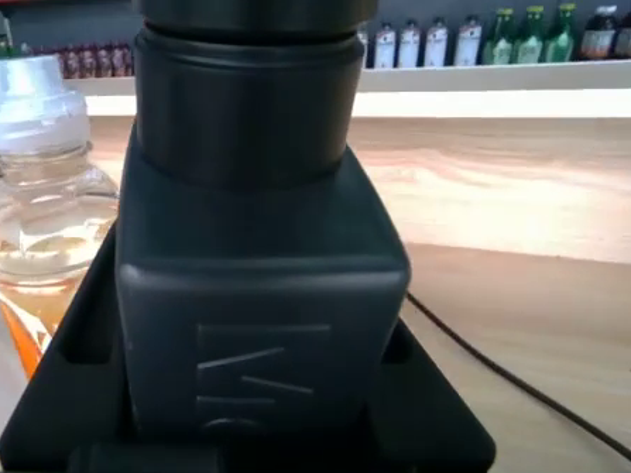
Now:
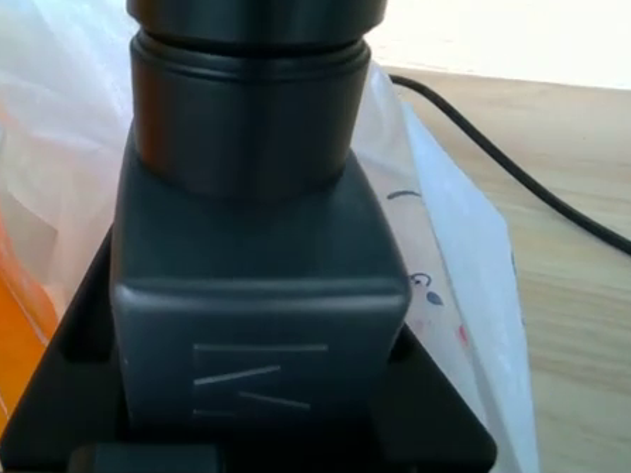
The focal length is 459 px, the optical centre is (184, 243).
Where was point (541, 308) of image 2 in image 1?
hidden
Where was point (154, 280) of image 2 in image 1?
on the gripper
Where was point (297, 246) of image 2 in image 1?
on the gripper
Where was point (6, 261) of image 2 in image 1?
hidden
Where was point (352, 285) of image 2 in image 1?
on the gripper
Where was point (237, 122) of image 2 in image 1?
on the gripper
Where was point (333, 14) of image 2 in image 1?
on the gripper
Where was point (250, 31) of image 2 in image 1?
on the gripper
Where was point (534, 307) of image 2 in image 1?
hidden
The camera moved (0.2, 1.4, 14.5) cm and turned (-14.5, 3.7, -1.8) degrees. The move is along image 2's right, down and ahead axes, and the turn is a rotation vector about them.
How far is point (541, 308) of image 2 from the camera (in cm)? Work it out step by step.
Same point in image 1: hidden, so can't triangulate
Depth ≈ 18.3 cm
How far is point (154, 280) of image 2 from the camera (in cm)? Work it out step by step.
Same point in image 1: it moves with the camera, so can't triangulate
Depth ≈ 5.5 cm
